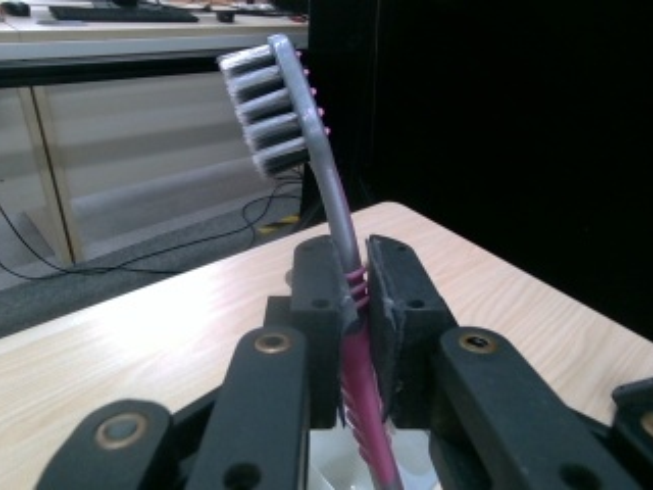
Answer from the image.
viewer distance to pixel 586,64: 1032mm
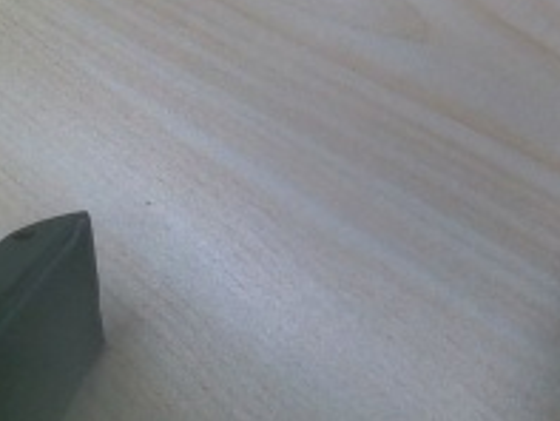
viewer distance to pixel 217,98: 125mm
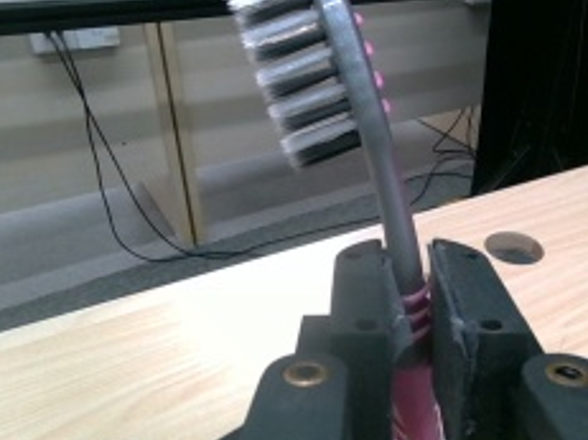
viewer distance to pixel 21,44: 1216mm
